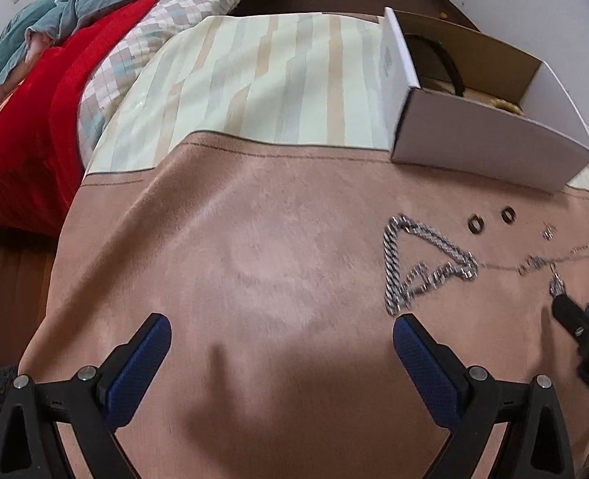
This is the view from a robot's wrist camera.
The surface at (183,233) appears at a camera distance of 173 millimetres.
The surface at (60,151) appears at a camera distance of 227 millimetres.
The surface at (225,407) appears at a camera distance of 138 millimetres.
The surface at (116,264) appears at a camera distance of 161 millimetres.
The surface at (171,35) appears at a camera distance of 291 millimetres.
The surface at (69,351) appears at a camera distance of 148 millimetres.
